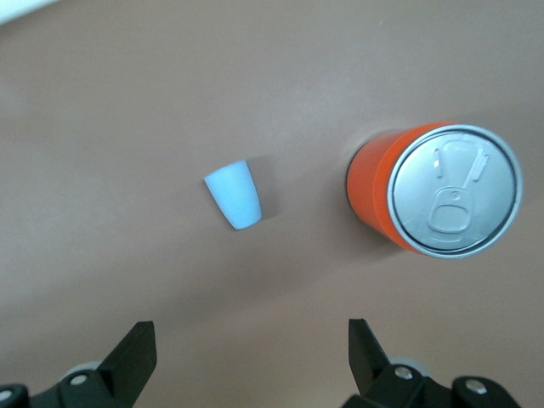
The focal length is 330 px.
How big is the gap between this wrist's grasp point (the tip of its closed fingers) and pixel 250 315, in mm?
497

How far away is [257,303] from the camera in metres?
0.63

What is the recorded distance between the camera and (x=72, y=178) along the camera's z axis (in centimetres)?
60.1

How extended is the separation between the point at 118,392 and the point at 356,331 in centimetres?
9.2

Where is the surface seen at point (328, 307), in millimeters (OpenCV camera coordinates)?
(105, 196, 631)

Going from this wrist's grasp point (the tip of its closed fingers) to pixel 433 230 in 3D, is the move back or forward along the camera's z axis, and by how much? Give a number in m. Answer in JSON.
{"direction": "forward", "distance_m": 0.243}

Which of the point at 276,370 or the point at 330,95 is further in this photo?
the point at 276,370

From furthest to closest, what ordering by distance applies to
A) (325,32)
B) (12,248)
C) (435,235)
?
(12,248) > (325,32) > (435,235)

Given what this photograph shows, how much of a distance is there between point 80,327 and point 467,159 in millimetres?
726

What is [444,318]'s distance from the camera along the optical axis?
63.1 cm

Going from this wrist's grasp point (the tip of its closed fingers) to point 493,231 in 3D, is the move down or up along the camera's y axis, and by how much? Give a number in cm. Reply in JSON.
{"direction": "up", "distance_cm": 2.7}

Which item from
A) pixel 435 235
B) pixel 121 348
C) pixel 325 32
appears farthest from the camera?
pixel 325 32

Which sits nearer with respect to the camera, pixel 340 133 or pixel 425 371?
pixel 340 133

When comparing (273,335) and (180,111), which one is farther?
(273,335)

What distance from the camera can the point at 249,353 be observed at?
64.6 cm

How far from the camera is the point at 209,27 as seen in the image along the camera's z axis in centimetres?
56.2

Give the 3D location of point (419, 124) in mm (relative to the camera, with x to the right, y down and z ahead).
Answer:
(258, -143, 581)

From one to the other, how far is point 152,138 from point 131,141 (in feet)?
0.13

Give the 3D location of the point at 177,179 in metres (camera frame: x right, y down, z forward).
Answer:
(-0.177, -0.047, 0.600)

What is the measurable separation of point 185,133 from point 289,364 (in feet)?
1.59

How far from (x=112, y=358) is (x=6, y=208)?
642 mm

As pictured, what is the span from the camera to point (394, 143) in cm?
43.2

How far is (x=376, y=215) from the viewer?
445 mm

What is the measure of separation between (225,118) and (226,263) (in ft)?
0.87

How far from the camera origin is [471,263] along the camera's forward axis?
2.016 feet

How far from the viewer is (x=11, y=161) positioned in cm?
59.7

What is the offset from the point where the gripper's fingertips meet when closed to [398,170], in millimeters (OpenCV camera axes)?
(161, -102, 234)
